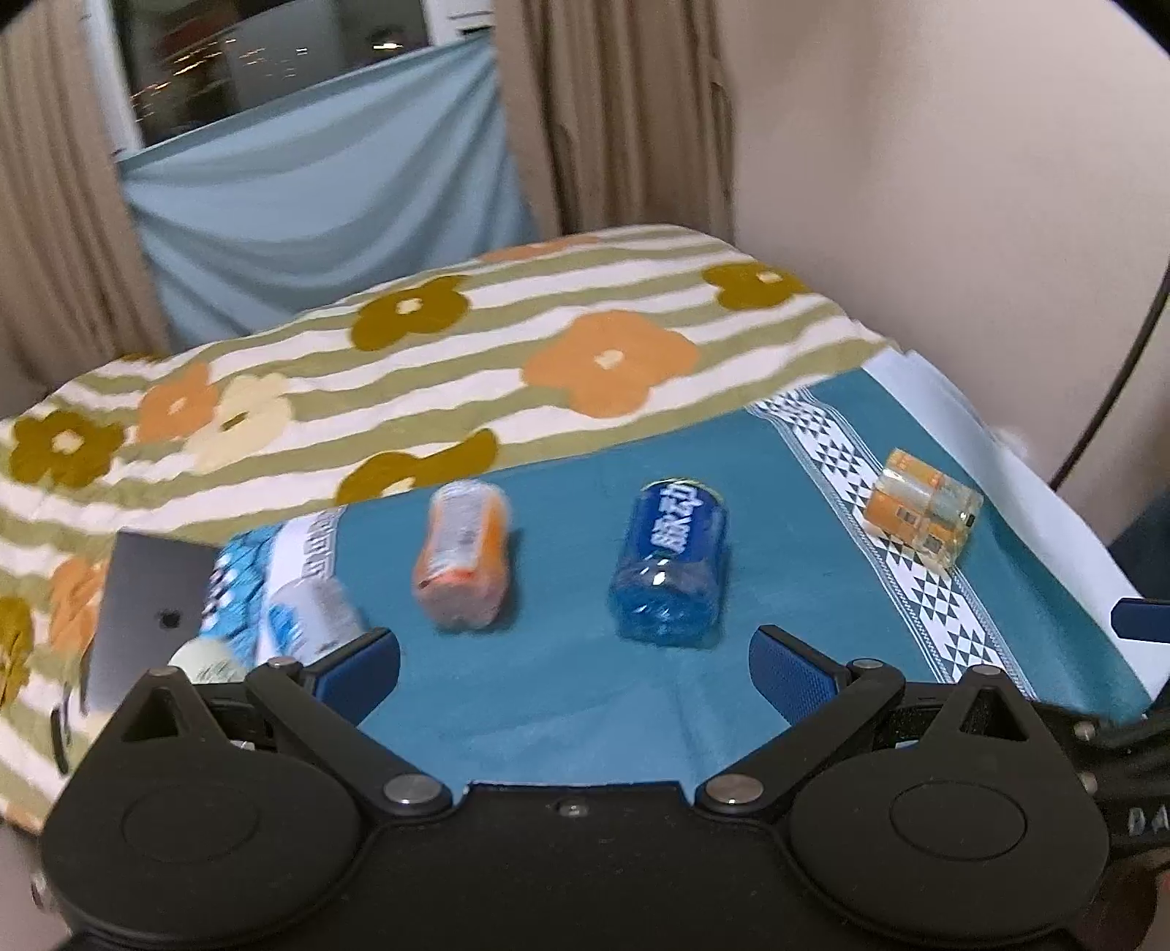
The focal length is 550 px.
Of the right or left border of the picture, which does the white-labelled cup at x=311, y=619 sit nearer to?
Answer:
left
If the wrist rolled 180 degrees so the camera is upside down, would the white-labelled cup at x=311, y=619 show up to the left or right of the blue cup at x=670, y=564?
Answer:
right
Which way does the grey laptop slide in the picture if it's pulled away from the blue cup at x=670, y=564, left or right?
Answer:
left
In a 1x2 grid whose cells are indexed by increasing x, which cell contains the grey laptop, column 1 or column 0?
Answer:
column 0
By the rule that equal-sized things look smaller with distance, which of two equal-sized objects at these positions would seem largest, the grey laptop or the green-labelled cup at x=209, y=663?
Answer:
the green-labelled cup
